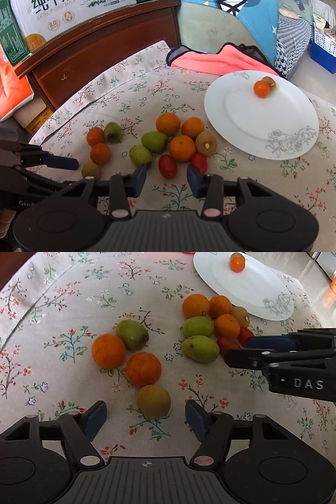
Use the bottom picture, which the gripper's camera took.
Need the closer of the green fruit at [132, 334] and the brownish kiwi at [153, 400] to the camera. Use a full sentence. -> Comparing the green fruit at [132, 334] and the brownish kiwi at [153, 400], the smaller distance from the camera belongs to the brownish kiwi.
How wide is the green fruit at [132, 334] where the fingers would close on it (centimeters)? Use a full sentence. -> The green fruit at [132, 334] has a width of 3.4 cm.
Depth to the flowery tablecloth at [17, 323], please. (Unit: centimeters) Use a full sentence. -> The camera is separated from the flowery tablecloth at [17, 323] by 20.3 cm.
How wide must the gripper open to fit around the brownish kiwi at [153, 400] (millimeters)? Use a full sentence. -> To grasp the brownish kiwi at [153, 400], the gripper must open about 27 mm.
